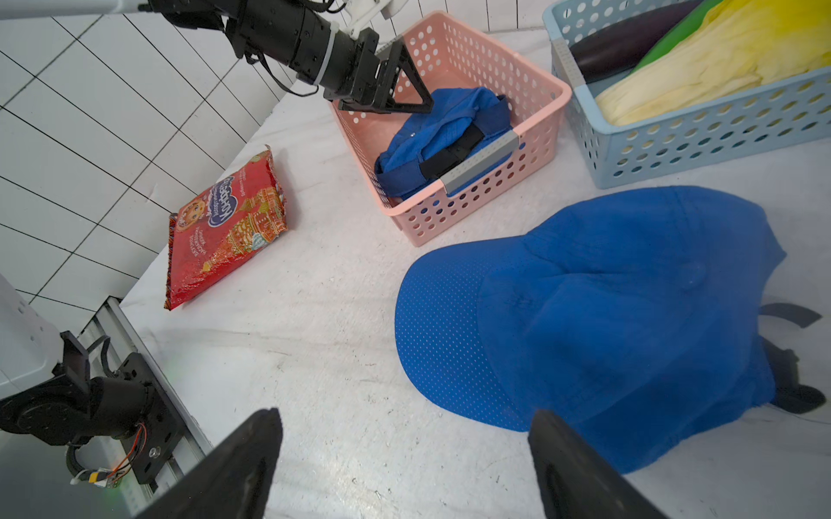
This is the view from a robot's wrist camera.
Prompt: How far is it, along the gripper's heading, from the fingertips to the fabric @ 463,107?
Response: 32.7 cm

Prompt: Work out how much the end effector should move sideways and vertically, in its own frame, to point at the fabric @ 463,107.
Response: right 6.8 cm, up 8.5 cm

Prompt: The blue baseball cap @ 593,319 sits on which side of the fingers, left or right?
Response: right

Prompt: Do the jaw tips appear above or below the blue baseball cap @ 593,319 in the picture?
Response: below

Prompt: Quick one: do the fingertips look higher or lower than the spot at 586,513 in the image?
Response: higher

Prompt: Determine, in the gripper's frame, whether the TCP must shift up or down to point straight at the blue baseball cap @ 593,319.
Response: down

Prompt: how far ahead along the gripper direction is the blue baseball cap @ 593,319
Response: 8.1 cm

